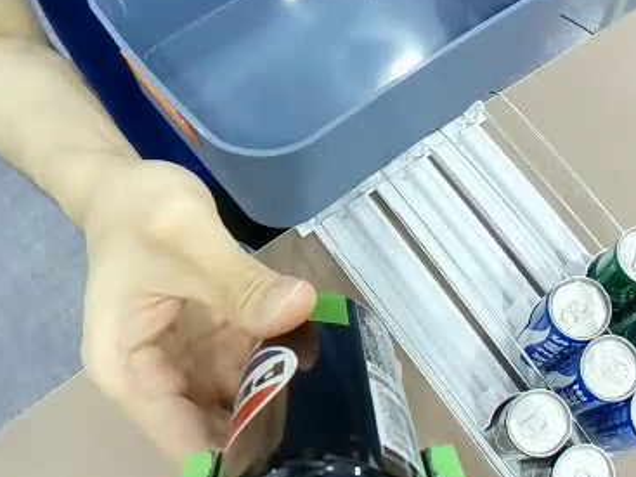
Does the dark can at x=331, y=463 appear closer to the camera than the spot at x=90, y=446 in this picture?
Yep.
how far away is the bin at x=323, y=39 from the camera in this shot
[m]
0.477 m.
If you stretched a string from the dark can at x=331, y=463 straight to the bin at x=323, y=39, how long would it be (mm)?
They're about 418 mm apart.
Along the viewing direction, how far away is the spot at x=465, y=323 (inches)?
Roughly 23.3 in from the viewpoint.
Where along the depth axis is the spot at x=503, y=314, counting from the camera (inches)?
Depth: 23.3 in.
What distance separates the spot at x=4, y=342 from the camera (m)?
The camera is 1.560 m from the spot at x=4, y=342.
